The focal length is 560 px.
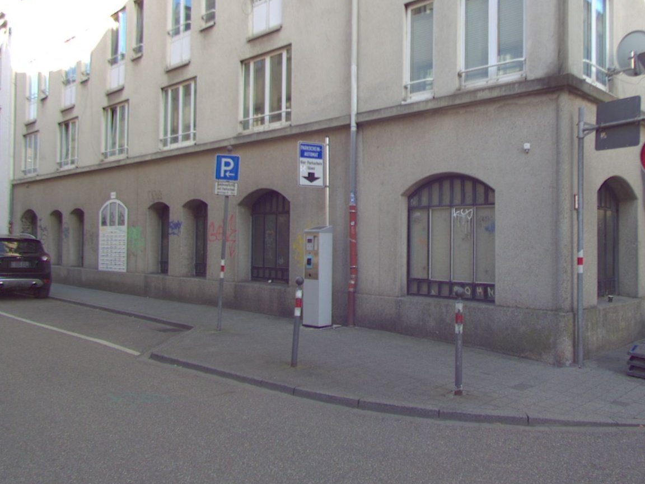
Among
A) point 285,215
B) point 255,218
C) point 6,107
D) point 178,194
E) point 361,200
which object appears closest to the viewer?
point 361,200

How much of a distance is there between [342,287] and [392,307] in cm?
117

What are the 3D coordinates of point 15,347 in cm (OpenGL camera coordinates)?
(-441, -146, -861)

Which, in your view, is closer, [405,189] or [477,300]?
[477,300]

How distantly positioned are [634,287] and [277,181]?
670 cm

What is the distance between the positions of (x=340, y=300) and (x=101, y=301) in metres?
7.82

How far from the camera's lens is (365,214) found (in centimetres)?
940

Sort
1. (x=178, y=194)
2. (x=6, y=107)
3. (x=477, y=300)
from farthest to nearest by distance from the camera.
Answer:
(x=6, y=107) → (x=178, y=194) → (x=477, y=300)

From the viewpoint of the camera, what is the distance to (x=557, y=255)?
7.01 m

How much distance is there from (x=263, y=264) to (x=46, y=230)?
1026 cm

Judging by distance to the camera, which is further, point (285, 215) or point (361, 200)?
point (285, 215)

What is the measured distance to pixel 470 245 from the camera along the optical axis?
26.9ft

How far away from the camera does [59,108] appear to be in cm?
1929

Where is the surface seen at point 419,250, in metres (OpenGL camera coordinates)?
(1.57, -0.14, -8.90)

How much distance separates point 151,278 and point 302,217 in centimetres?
581

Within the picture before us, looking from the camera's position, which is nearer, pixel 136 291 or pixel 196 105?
pixel 196 105

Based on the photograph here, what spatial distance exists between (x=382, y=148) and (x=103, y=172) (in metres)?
10.6

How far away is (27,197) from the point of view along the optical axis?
21314mm

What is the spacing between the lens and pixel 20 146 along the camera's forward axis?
22.0 metres

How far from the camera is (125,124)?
16.0 m

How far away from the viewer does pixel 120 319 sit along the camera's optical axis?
12.2 meters

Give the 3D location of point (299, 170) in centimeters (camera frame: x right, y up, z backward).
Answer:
(-43, 131, -1057)

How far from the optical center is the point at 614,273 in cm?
896
